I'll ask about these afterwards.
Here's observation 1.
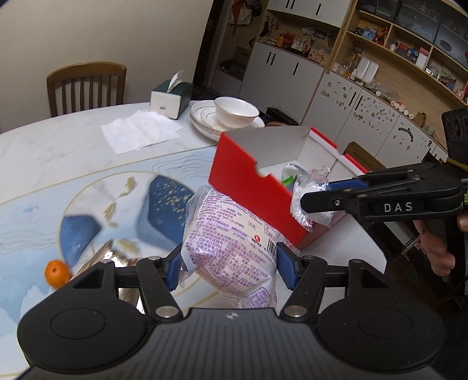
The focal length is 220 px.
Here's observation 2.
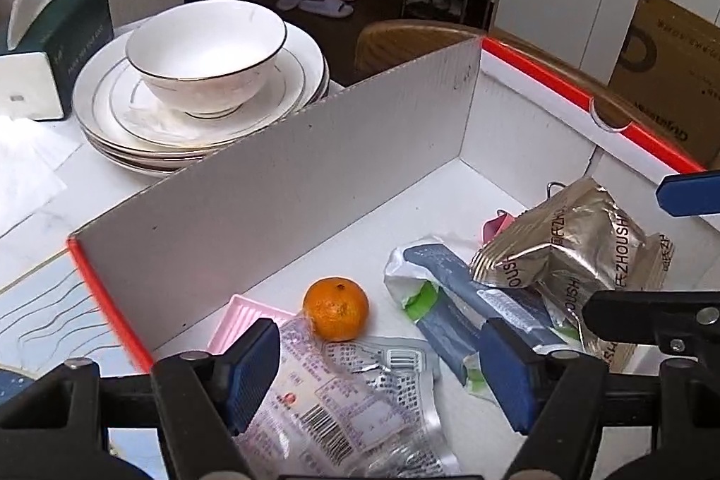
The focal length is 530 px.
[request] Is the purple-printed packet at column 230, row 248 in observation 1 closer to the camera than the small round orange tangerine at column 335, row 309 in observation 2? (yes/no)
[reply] yes
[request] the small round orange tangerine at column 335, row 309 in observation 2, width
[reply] ~3.7 cm
